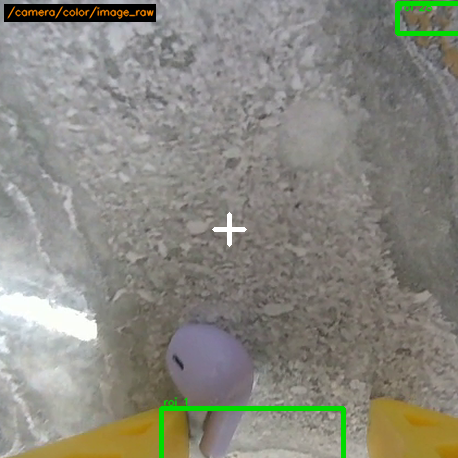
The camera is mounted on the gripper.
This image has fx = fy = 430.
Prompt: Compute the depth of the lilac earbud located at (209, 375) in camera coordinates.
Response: Its depth is about 8cm.

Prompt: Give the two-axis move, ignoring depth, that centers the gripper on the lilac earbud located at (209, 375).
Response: 1cm to the left and 2cm up.

